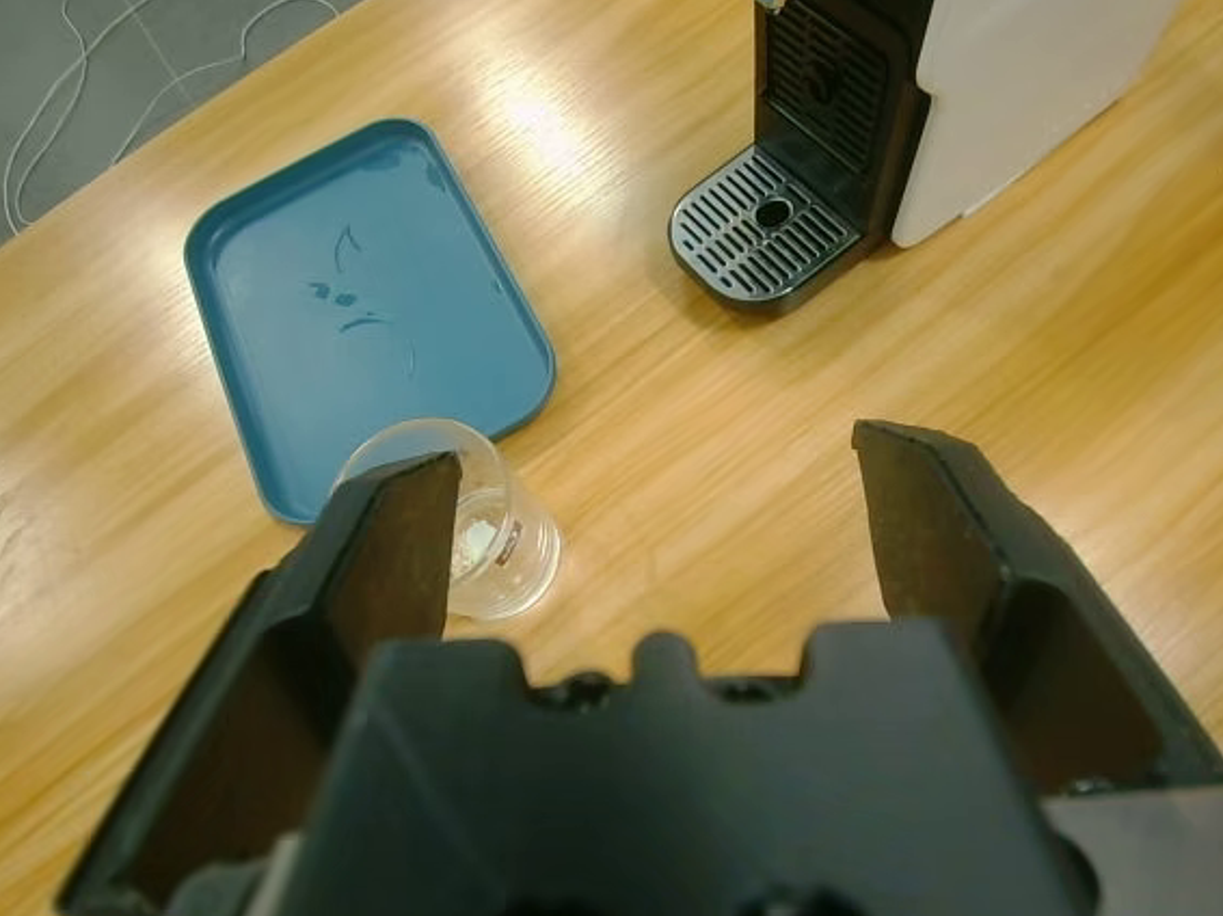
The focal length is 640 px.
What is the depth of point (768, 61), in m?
0.29
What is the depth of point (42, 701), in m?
0.32
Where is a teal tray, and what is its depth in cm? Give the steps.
Position in the image: (364, 299)
Edges: (220, 379), (497, 251)
Apparent size = √((497 − 220)² + (379 − 251)²) = 305 px
Physical size ≈ 17.2 cm
Depth = focal length × physical size / apparent size = 640 × 17.2 / 305 = 36.1 cm
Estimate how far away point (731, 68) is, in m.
0.40
